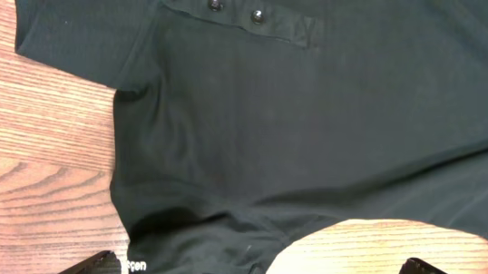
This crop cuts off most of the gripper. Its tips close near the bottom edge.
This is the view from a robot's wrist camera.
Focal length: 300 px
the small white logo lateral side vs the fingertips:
Left.
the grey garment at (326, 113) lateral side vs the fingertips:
Right.
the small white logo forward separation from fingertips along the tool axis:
15 cm.
